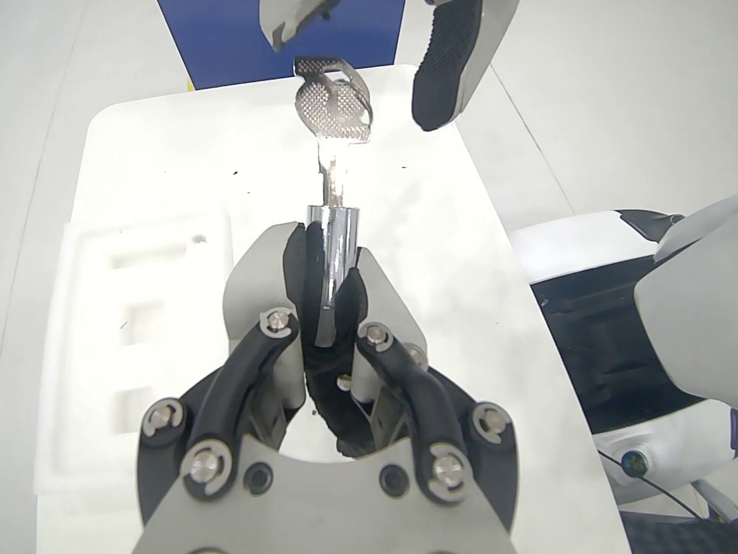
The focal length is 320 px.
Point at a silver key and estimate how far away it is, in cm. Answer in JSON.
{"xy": [336, 109], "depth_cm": 11.1}
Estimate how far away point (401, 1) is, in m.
0.511
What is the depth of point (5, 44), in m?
1.571
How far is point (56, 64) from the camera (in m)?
1.487
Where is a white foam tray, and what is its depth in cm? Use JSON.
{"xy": [134, 330], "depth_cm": 35.1}
